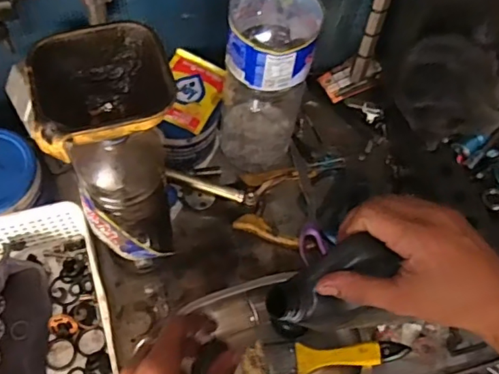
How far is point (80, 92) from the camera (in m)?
0.35
